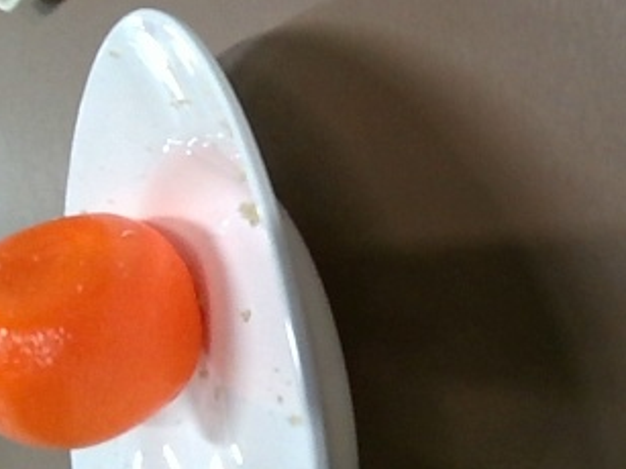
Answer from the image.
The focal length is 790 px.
the surface at [541, 376] depth value: 16 cm.
the surface at [1, 27] depth: 41 cm.
distance the surface at [1, 27] to the surface at [39, 465]: 25 cm.
the surface at [88, 137] compared to the surface at [276, 5], nearer: The surface at [276, 5].
the surface at [39, 465] camera depth: 49 cm.
the surface at [578, 321] camera range: 15 cm.
